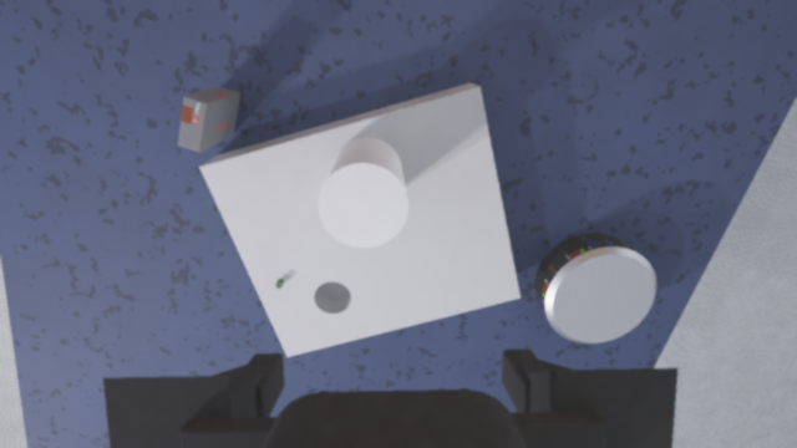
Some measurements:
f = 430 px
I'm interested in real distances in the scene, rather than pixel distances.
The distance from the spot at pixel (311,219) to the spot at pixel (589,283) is 21 cm.
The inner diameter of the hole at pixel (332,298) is 3 cm.
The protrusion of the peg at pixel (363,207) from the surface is 7 cm.
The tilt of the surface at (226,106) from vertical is 0 degrees.
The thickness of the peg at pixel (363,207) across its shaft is 5 cm.
